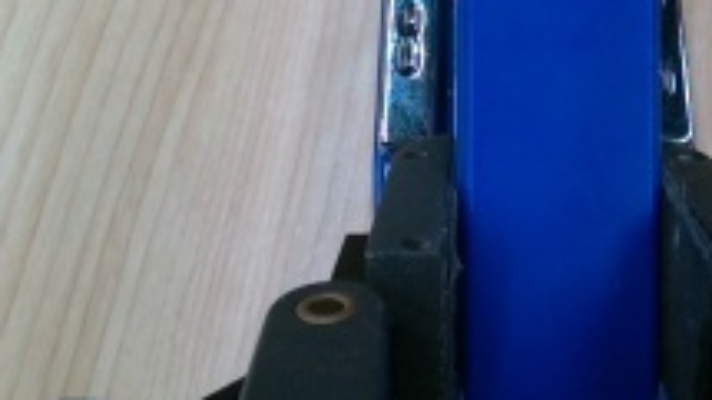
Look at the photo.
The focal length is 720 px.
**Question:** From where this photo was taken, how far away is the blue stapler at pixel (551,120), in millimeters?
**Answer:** 81 mm, roughly.

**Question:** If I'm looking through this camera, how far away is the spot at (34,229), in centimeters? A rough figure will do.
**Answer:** It's roughly 15 cm from the lens.

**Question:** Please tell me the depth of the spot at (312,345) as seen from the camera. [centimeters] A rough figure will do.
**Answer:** 7 cm.

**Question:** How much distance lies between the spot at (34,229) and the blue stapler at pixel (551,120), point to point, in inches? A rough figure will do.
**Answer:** approx 4 in

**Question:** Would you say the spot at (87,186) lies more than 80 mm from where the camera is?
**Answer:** Yes.

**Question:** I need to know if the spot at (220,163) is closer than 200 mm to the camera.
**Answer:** Yes.

